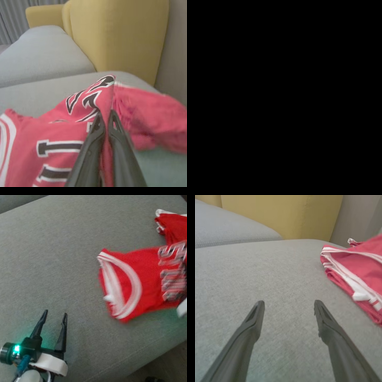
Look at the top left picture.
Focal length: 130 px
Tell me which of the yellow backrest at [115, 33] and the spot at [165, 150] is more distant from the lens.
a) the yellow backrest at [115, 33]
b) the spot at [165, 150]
a

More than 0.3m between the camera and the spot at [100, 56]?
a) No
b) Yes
b

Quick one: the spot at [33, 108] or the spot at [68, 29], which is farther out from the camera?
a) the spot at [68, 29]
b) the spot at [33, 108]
a

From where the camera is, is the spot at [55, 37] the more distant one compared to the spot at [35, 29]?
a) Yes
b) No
b

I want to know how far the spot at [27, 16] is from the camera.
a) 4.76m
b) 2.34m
b

